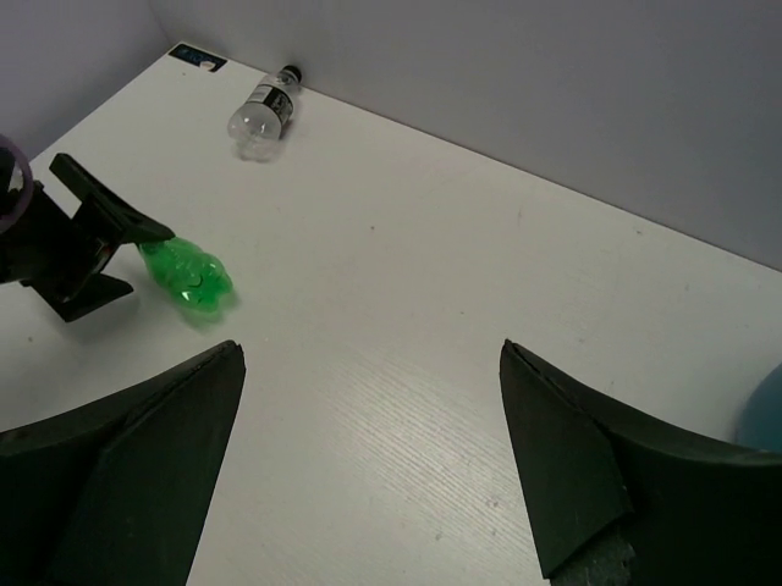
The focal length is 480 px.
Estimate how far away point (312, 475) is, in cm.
43.8
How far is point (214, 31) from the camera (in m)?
0.735
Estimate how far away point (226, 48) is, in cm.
74.8
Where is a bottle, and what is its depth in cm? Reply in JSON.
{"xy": [257, 125], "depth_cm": 61.4}
